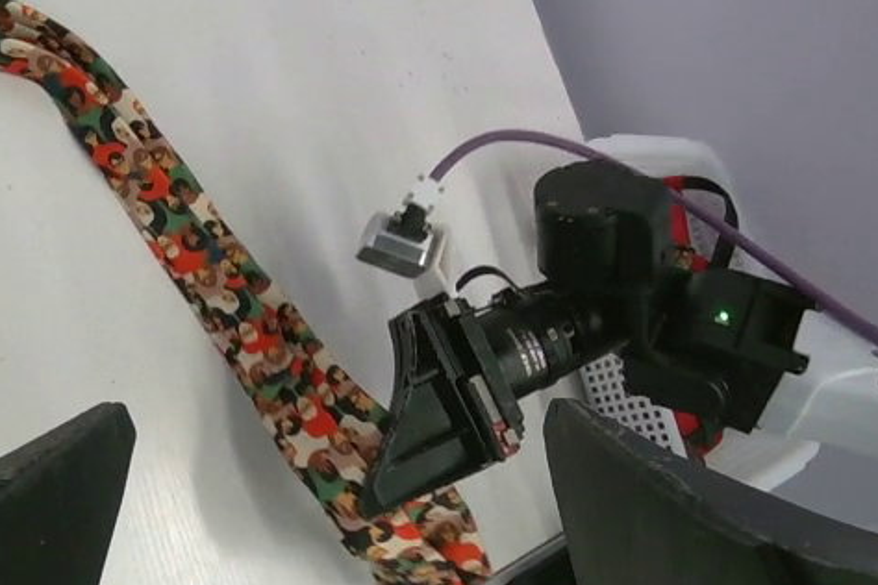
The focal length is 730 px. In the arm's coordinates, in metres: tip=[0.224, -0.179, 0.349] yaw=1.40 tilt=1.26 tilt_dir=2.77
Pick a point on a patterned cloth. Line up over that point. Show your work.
Patterned cloth: at (425, 554)
Where the gripper would land: (38, 520)
Gap right in the image ~ 0.201 m
Gap up in the image ~ -0.019 m
Image right, in the arm's axes = (cos(yaw), sin(yaw)) = (cos(1.40), sin(1.40)) = (0.170, 0.985)
Image up, in the arm's axes = (-sin(yaw), cos(yaw)) = (-0.985, 0.170)
Move = gap right * image right + gap up * image up = 0.201 * (0.170, 0.985) + (-0.019) * (-0.985, 0.170) = (0.053, 0.195) m
Goal = tip + move = (0.224, -0.179) + (0.053, 0.195) = (0.277, 0.016) m
Length of the move = sqrt(0.053**2 + 0.195**2) = 0.202 m
Lined up before moving (within 0.02 m)? 0.202 >= 0.02, so no
